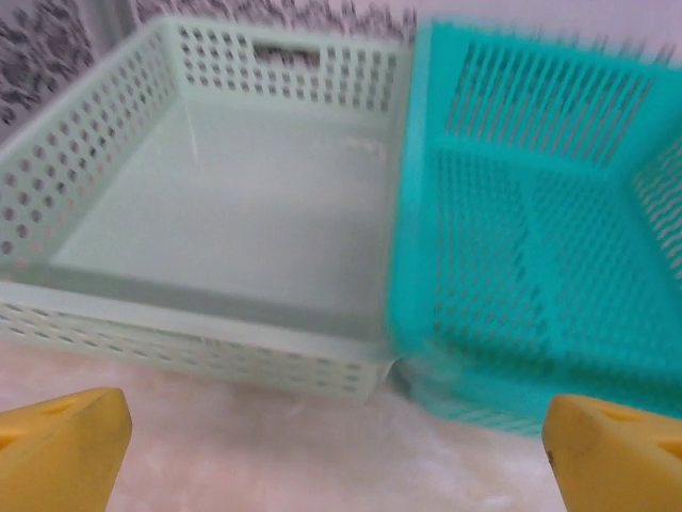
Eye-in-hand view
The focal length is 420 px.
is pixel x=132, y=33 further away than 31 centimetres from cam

yes

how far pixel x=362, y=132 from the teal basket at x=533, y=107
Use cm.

approx. 16.5 centimetres

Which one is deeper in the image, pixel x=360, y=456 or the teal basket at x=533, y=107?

the teal basket at x=533, y=107

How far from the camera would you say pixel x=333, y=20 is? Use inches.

approx. 16.3 inches

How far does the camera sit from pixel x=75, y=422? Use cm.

approx. 7.7 centimetres

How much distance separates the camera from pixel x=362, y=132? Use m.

approx. 0.438 metres

